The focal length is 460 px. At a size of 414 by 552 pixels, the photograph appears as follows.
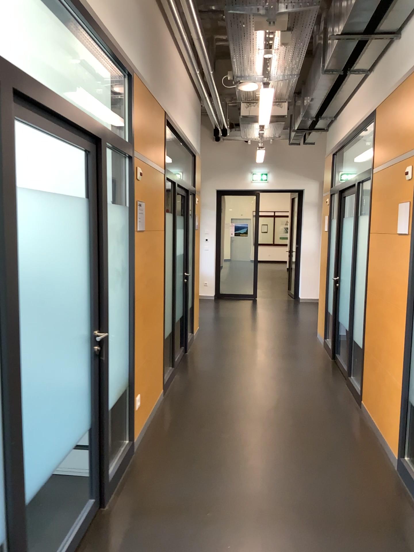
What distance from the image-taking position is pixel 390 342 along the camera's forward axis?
3350 millimetres

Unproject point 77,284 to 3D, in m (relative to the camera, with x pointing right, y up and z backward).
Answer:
(-0.65, -0.07, -2.31)

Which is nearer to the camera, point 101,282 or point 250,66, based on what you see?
point 101,282

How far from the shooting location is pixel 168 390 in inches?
174

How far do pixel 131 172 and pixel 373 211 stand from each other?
200 cm

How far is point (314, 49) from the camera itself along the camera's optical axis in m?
4.04

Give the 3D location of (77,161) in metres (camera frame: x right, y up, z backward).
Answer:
(-0.95, 0.80, -3.38)

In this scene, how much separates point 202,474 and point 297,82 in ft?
13.1

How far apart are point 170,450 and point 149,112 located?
2.55m

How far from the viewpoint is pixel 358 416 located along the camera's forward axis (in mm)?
3848

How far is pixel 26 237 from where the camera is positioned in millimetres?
1689

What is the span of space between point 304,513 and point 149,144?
9.01 ft

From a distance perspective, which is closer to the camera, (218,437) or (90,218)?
(90,218)

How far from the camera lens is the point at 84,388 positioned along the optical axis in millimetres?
2416

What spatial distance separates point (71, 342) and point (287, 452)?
72.7 inches

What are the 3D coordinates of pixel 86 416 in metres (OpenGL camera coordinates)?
(-0.65, -0.79, -2.46)

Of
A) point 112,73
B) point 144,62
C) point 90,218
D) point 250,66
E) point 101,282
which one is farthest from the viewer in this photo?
point 250,66

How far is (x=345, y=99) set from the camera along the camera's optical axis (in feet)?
15.7

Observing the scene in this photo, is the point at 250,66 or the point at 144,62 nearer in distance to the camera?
the point at 144,62

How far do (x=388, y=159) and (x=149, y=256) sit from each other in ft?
6.56

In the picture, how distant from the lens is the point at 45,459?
203cm

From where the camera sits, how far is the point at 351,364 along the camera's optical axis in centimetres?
473

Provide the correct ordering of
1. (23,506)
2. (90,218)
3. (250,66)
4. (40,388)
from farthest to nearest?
1. (250,66)
2. (90,218)
3. (40,388)
4. (23,506)
